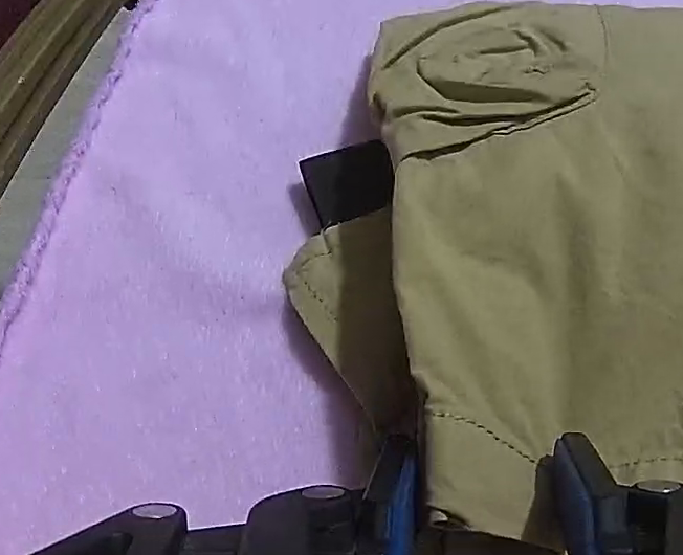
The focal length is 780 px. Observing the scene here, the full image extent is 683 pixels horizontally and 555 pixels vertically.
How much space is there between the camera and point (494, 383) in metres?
0.149

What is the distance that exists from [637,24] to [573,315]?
9.2 centimetres

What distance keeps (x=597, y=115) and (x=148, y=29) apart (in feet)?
0.624

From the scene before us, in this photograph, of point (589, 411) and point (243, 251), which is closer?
point (589, 411)

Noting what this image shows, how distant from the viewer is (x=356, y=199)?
212 mm

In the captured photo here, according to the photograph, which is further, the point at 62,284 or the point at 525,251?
the point at 62,284

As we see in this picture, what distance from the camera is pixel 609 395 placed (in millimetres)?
148

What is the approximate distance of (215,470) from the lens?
0.600 feet

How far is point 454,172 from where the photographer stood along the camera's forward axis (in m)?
0.169

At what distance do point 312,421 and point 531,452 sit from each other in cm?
6.2

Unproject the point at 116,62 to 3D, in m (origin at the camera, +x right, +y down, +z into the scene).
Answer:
(-0.087, -0.080, 0.280)

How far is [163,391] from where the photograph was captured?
197 mm

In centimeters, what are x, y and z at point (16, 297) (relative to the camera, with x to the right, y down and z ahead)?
(-9.7, 0.6, 21.8)

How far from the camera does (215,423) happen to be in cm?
19.0

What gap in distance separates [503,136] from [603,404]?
0.064 metres

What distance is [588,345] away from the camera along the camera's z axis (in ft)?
0.498

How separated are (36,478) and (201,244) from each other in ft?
0.266

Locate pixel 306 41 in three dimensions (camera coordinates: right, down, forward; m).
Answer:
(-0.015, -0.085, 0.274)

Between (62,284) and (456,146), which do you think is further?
(62,284)

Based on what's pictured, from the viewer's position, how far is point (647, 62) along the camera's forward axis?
184 millimetres

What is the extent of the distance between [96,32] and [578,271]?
237 millimetres
